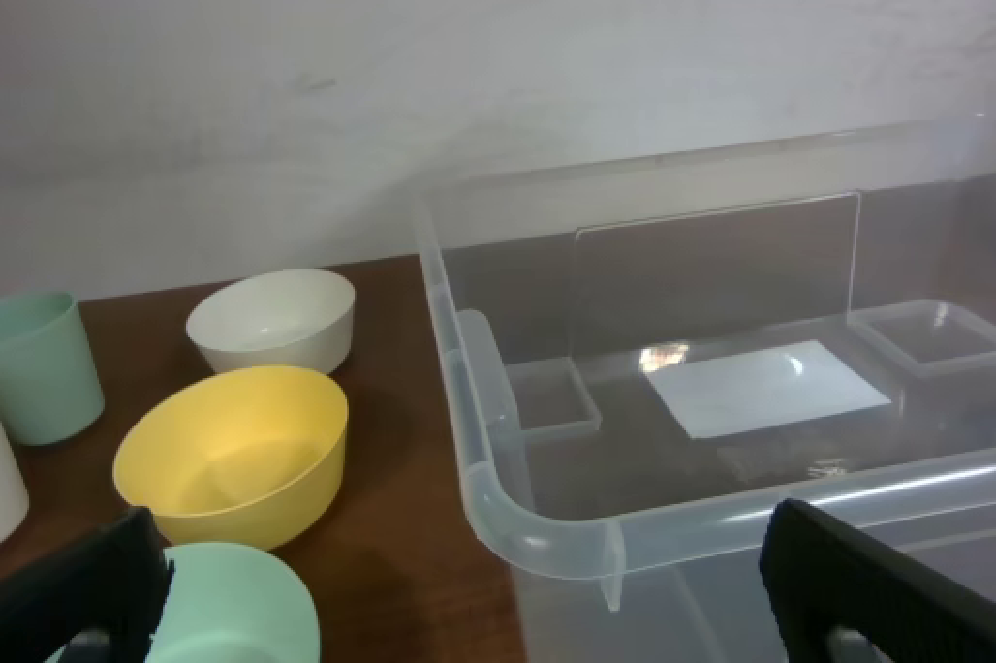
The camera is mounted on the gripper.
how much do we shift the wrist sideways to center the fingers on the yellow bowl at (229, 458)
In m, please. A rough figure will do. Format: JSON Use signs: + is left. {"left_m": 0.14}
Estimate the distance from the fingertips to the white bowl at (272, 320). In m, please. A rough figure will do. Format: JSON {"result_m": 0.43}
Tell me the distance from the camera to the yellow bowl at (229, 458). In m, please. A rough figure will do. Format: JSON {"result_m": 0.37}
